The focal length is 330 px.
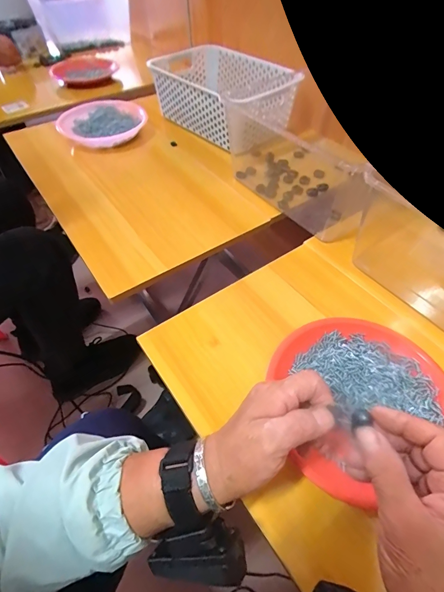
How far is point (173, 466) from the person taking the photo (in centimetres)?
25.0

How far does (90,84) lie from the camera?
963 mm

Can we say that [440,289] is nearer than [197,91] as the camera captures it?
Yes

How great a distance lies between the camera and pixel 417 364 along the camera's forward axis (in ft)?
1.20

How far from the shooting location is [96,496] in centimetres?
25.1

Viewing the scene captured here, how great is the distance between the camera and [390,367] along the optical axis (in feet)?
1.20

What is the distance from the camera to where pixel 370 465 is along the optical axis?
21.9 centimetres

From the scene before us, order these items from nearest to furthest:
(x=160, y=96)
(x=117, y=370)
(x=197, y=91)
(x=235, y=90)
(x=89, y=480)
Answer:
(x=89, y=480) → (x=197, y=91) → (x=160, y=96) → (x=235, y=90) → (x=117, y=370)

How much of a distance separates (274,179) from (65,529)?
1.979ft

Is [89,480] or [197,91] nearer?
[89,480]

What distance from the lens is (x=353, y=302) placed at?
0.47 m

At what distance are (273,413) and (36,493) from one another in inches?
7.61

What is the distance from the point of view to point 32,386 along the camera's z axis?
40.62 inches

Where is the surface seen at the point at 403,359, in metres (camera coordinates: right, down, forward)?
(0.208, 0.073, 0.373)

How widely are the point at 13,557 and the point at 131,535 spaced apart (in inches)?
3.26

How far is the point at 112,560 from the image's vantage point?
24.5cm

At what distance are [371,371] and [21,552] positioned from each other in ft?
1.15

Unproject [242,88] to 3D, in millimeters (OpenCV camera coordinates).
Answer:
(49, -510, 801)

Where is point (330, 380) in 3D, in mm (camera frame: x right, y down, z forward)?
(121, 94, 362)

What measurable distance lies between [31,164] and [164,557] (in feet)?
2.93

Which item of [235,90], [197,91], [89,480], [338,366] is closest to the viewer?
[89,480]

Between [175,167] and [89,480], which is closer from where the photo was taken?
[89,480]

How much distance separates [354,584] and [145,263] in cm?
66.0
